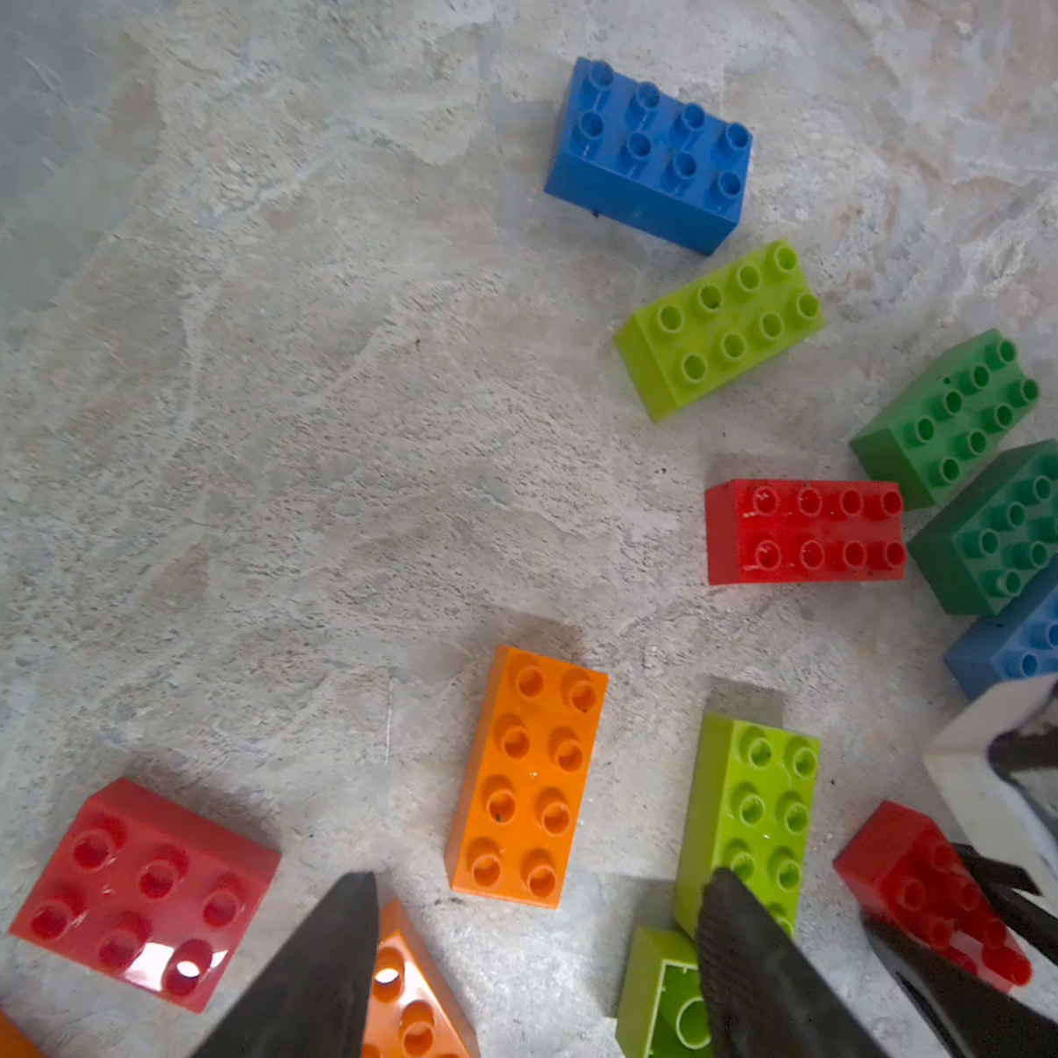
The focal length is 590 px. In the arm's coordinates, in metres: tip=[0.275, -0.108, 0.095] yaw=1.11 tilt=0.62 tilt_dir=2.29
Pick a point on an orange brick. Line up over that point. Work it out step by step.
Orange brick: pixel (526, 778)
Where the gripper would land: (476, 781)
Offset right in the picture ≈ 0.014 m
Offset up in the picture ≈ -0.001 m
Picture right, in the arm's axes = (cos(yaw), sin(yaw)) = (cos(1.11), sin(1.11)) = (0.445, 0.896)
Picture up, in the arm's axes = (-sin(yaw), cos(yaw)) = (-0.896, 0.445)
Move = offset right × picture right + offset up × picture up = 0.014 × (0.445, 0.896) + (-0.001) × (-0.896, 0.445) = (0.007, 0.012) m
Goal = tip + move = (0.275, -0.108) + (0.007, 0.012) = (0.282, -0.096) m
Distance to move = √(0.007² + 0.012²) = 0.014 m
Lined up before moving (within 0.02 m)? 0.014 < 0.02, so yes
